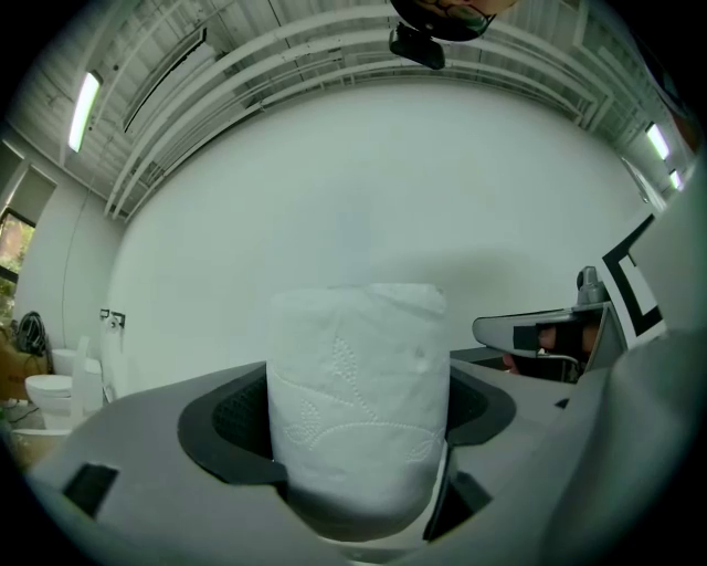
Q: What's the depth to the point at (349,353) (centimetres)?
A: 7.3 cm.
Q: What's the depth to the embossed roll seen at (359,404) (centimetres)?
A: 6.7 cm.
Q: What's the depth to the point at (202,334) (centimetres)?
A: 38.2 cm.
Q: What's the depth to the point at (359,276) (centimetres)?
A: 33.3 cm.
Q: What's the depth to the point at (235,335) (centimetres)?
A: 35.7 cm.
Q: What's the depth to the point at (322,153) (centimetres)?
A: 49.7 cm.
